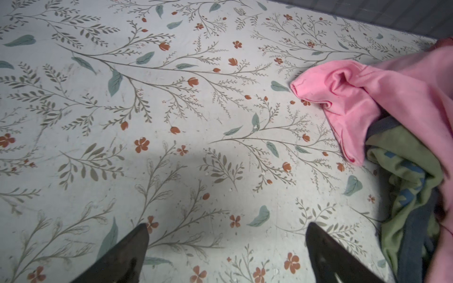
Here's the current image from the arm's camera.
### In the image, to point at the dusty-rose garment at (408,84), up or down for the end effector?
up

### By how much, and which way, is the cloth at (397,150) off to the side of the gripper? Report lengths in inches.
right 7.7

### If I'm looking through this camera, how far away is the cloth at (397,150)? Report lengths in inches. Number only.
7.1

